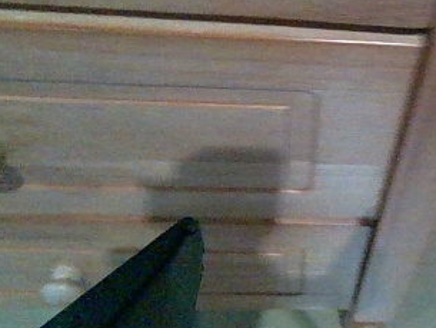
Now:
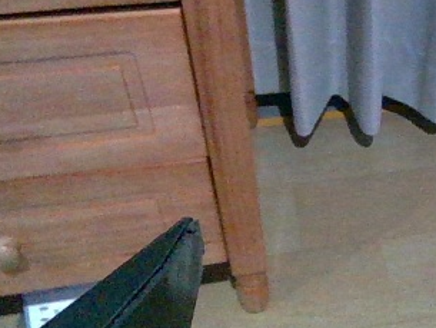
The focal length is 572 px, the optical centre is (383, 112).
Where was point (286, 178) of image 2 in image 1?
hidden
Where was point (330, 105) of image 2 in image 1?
out of view
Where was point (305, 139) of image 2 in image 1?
hidden
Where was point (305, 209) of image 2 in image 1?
hidden
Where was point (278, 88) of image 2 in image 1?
hidden
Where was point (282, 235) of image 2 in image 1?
hidden
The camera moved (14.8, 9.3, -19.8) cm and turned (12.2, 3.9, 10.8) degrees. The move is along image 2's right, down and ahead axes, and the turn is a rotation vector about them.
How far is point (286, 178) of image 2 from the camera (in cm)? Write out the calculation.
In image 1: hidden, so can't triangulate
Estimated depth ≈ 86.5 cm
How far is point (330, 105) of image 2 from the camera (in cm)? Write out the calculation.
In image 1: out of view, so can't triangulate
Estimated depth ≈ 100.3 cm
